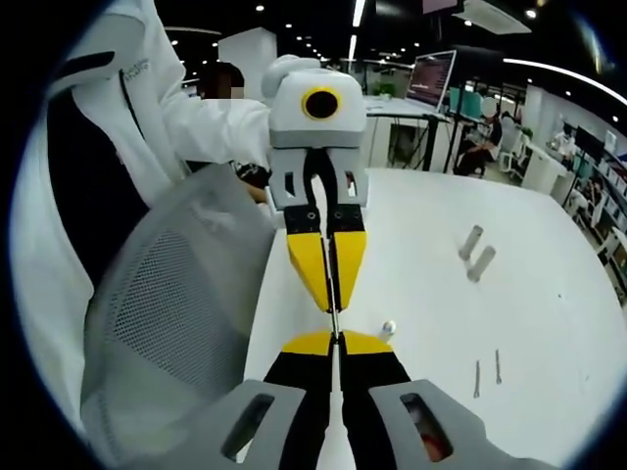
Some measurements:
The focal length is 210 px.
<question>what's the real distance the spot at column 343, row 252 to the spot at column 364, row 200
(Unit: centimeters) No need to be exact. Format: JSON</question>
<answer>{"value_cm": 4}</answer>
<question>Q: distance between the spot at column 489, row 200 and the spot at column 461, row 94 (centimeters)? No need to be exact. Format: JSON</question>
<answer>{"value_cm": 143}</answer>
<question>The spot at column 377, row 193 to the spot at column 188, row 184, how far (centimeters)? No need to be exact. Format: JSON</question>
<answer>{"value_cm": 39}</answer>
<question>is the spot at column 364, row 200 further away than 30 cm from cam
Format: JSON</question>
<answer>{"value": false}</answer>
